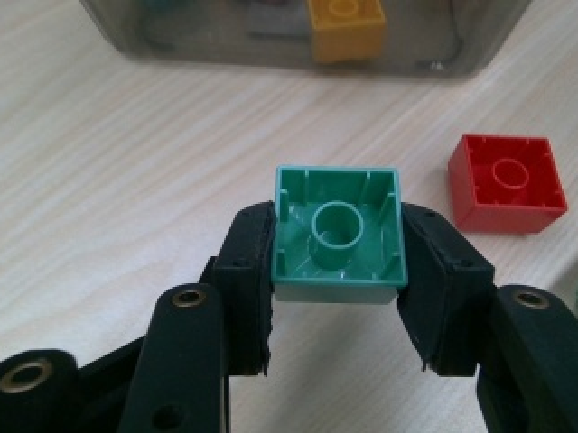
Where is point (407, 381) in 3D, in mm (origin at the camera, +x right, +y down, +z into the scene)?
(39, 55, 128)

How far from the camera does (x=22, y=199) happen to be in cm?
16.7

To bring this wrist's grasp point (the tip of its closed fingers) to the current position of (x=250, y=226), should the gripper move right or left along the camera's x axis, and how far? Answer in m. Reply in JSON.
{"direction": "left", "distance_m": 0.022}

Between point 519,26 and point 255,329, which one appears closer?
point 255,329

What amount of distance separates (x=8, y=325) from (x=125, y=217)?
0.055 metres

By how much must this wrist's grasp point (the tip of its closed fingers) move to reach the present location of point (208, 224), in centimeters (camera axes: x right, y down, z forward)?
(-4.5, -0.4, 4.5)

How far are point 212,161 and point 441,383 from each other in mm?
124

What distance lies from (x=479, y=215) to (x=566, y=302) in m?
0.045

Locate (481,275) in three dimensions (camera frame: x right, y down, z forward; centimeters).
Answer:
(3.5, 1.1, 7.1)

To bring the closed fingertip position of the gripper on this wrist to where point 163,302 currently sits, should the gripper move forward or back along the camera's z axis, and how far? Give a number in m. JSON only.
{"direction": "back", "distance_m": 0.043}

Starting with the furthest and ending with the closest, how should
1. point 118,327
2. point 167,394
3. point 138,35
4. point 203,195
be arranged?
point 138,35, point 203,195, point 118,327, point 167,394

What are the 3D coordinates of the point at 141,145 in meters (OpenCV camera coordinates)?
(-0.066, -0.032, 0.178)

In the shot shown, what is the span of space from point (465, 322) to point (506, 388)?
0.042ft

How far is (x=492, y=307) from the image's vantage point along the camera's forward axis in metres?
0.070

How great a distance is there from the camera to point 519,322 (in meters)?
0.062

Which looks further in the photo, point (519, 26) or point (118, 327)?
point (519, 26)

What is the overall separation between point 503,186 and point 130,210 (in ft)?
0.469

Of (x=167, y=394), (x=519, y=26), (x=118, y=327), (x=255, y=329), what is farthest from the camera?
(x=519, y=26)

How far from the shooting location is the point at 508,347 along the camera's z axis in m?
0.062

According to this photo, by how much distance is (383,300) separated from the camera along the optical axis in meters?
0.101

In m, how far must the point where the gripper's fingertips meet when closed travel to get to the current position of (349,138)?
0.077

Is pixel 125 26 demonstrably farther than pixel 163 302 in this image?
Yes

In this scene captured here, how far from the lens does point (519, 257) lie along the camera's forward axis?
0.480 ft

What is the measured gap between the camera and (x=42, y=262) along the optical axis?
153mm

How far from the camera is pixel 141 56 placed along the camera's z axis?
0.197 meters

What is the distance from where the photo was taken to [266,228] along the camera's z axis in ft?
0.306

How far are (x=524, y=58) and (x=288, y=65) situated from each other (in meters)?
0.121
